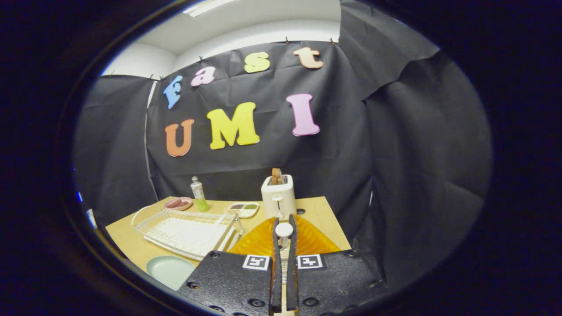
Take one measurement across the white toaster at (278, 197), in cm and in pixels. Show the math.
True size: about 11.7 cm
Opposite edges: (262, 200), (294, 196)
Size in pixels = sqrt((294 - 262)^2 + (200 - 196)^2) = 32 px
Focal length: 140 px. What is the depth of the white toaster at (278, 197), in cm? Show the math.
Depth = focal length * true size / size in pixels = 140 * 11.7 / 32 = 51.2 cm
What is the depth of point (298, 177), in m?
0.85
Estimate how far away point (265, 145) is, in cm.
82.9
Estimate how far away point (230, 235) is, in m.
0.38
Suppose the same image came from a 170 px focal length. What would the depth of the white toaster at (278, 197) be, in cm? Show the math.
Depth = focal length * true size / size in pixels = 170 * 11.7 / 32 = 62.2 cm
